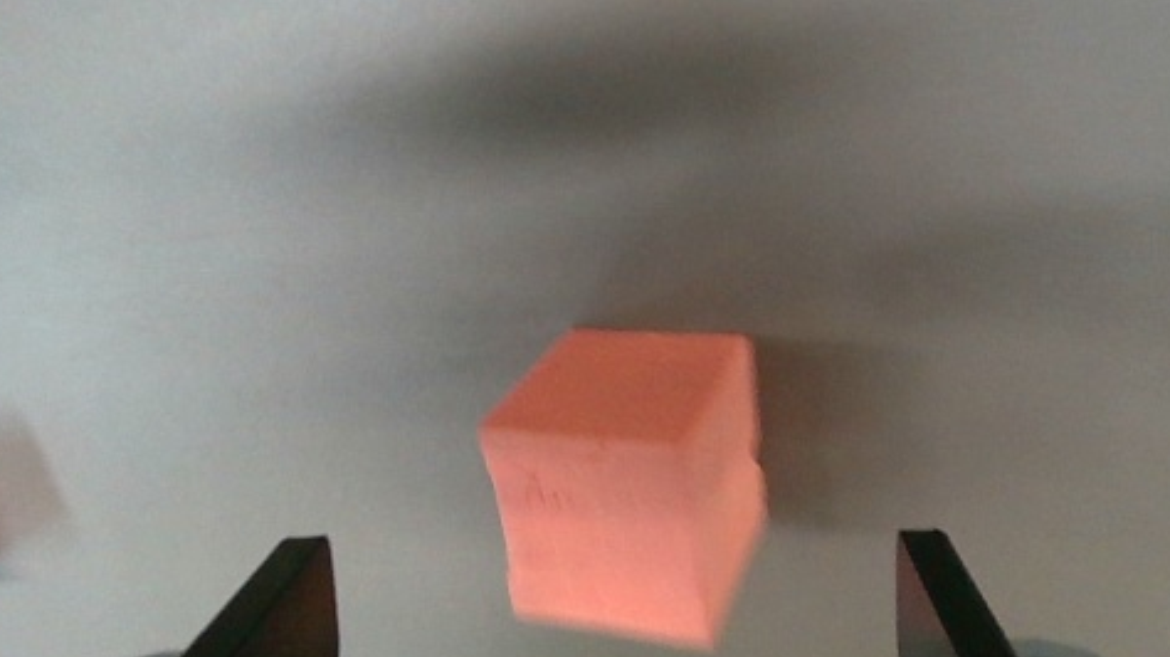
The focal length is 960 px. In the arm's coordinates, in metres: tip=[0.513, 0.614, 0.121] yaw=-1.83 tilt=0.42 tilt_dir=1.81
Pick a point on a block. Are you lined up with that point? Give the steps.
Block: at (620, 448)
Where the gripper would land: (793, 282)
Offset right in the image ≈ -0.026 m
Offset up in the image ≈ -0.019 m
Image right, in the arm's axes = (cos(yaw), sin(yaw)) = (cos(-1.83), sin(-1.83)) = (-0.256, -0.967)
Image up, in the arm's axes = (-sin(yaw), cos(yaw)) = (0.967, -0.256)
Move = offset right × image right + offset up × image up = -0.026 × (-0.256, -0.967) + (-0.019) × (0.967, -0.256) = (-0.012, 0.030) m
Target = tip + move = (0.513, 0.614) + (-0.012, 0.030) = (0.501, 0.644) m
Length of the move = √((-0.012)² + 0.030²) = 0.032 m
Lined up (within 0.02 m)? 0.032 ≥ 0.02, so no
